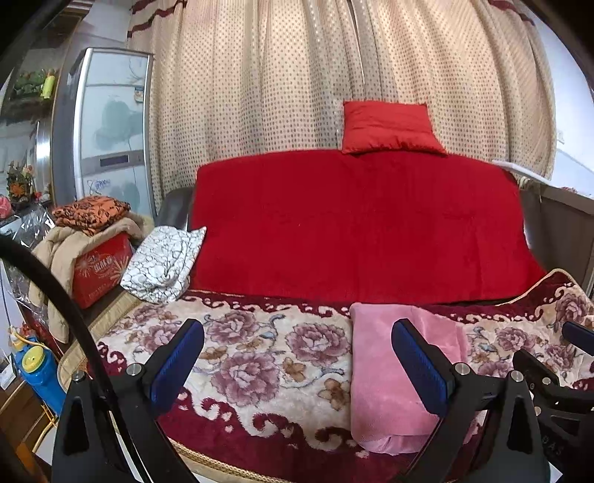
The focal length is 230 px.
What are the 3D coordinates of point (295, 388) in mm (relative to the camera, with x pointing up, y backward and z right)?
(-236, -358, 0)

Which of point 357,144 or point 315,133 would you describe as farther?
point 315,133

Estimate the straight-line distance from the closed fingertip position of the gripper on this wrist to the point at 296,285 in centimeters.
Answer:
56.5

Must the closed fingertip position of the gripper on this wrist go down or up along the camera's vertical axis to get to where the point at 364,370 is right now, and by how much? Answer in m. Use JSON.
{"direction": "down", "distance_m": 0.138}

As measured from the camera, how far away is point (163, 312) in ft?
1.921

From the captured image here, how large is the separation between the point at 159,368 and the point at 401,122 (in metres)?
1.016

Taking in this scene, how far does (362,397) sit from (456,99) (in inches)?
48.49

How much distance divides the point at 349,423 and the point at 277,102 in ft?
3.791

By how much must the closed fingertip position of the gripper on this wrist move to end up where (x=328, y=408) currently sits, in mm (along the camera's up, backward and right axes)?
(-218, -185, 55)

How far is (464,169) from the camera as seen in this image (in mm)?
627

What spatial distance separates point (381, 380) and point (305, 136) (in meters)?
0.984

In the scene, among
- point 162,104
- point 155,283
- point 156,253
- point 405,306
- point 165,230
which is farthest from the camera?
point 162,104

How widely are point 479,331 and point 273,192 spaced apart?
2.555 feet

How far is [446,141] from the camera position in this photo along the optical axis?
80.5 centimetres

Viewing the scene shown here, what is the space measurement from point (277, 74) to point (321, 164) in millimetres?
551

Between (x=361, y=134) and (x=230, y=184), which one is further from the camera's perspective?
(x=230, y=184)

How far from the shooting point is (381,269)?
0.653m

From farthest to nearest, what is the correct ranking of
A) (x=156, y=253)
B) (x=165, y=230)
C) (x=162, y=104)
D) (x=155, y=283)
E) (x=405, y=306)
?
(x=162, y=104), (x=165, y=230), (x=156, y=253), (x=155, y=283), (x=405, y=306)

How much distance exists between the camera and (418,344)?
0.088m

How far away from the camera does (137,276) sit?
24.42 inches

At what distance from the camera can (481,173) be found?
611 mm

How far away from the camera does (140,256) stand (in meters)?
0.679

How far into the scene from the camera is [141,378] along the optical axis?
0.062 metres

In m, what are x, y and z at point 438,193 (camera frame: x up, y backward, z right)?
(0.211, -0.643, 0.485)

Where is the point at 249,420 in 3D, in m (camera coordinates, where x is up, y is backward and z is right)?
(-0.264, -0.293, -0.075)

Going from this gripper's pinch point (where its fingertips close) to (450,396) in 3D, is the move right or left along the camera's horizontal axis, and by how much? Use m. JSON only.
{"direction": "right", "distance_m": 0.055}
